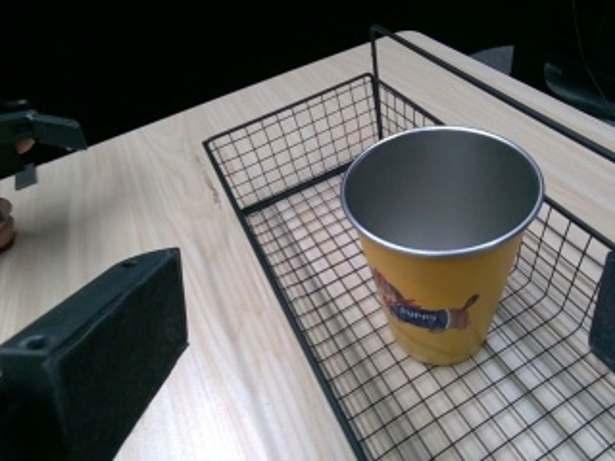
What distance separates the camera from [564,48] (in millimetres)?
1340

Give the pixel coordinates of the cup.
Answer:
(437, 250)

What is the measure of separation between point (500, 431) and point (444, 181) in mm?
132

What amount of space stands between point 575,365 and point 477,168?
12.3cm

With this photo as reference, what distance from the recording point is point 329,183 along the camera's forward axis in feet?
1.207

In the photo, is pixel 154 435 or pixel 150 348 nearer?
pixel 150 348

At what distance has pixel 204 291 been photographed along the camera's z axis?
1.039 feet

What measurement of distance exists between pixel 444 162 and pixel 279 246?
156 mm

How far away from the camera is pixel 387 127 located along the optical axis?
41.4 centimetres

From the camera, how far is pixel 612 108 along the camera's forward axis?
1282 mm

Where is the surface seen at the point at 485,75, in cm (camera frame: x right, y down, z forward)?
(19.5, -17.0, 44.1)

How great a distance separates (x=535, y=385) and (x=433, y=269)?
11.6 centimetres

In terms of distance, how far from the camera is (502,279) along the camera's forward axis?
177 mm

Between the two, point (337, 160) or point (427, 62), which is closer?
point (337, 160)

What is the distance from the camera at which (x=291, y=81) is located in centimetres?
52.4

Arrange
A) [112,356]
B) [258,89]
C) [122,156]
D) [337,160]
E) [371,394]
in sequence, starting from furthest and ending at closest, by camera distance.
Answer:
1. [258,89]
2. [122,156]
3. [337,160]
4. [371,394]
5. [112,356]

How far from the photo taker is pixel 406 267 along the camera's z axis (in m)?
0.163

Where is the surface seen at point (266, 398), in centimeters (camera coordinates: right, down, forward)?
(-2.4, 9.9, 24.8)
